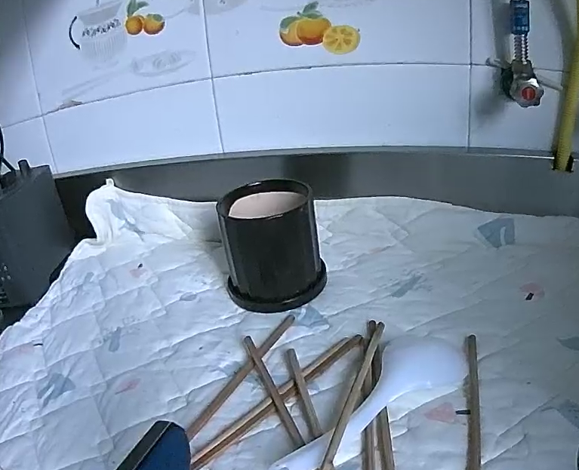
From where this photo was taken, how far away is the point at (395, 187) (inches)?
roughly 22.6 in
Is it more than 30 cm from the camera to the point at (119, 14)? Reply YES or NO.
YES
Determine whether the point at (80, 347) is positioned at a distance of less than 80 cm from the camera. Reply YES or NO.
YES
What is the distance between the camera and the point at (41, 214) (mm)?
roughly 615 mm
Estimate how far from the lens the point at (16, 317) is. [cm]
roughly 57.5 cm
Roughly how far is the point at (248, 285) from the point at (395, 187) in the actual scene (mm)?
roughly 227 mm
